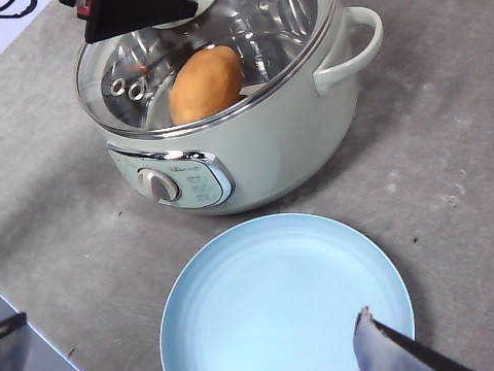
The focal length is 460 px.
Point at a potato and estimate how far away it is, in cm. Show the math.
Position in the image: (206, 85)
Edge pixels: (169, 94), (242, 70)
Size in pixels = sqrt((242 - 169)^2 + (94 - 70)^2) = 77 px
Physical size ≈ 7.4 cm
Depth = focal length * physical size / size in pixels = 460 * 7.4 / 77 = 44.2 cm
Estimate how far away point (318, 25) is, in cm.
35.5
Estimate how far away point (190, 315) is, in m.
0.417
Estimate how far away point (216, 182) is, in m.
0.386
